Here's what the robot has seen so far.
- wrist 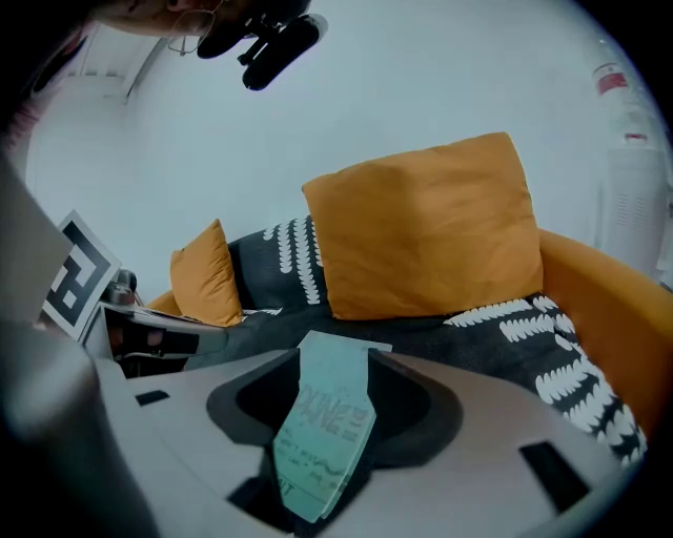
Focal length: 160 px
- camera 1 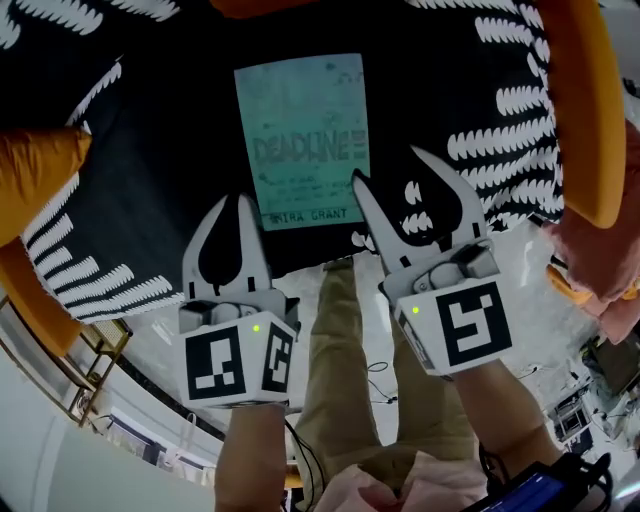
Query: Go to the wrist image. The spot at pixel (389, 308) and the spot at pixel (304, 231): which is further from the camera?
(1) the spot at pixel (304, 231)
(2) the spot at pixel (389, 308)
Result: (1) the spot at pixel (304, 231)
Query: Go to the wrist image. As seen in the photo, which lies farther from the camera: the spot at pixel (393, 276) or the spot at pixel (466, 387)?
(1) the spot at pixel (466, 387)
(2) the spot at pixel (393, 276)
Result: (2) the spot at pixel (393, 276)
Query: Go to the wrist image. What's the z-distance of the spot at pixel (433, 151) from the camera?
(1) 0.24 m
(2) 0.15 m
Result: (1) 0.24 m
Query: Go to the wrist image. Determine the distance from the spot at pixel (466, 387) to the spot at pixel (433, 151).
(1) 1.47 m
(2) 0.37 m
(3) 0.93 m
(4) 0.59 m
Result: (2) 0.37 m
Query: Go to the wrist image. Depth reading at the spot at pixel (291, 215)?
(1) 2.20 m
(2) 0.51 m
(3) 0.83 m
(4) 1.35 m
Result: (2) 0.51 m
